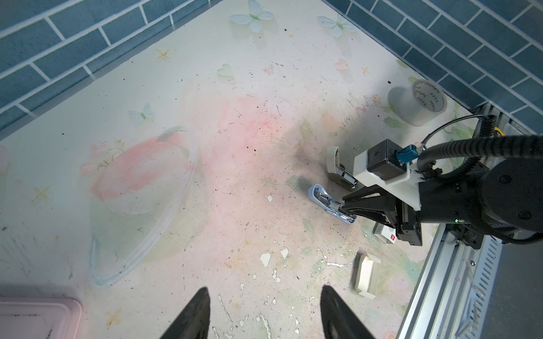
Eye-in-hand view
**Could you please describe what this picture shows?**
The picture shows a robotic gripper reaching over a pale, stained surface with butterfly patterns, with small white scraps and a few objects on it and blue brick-patterned areas in the upper corners.

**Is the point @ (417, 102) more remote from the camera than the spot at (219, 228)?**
Yes

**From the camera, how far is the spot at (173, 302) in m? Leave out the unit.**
0.289

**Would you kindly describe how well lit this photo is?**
The photo is lit well enough to see the surface and the items on it clearly.

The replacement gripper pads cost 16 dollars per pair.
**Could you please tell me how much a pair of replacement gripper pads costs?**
A pair of replacement gripper pads costs 16 dollars.

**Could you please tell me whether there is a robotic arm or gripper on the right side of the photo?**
Yes, a black and white robotic gripper is visible on the right side.

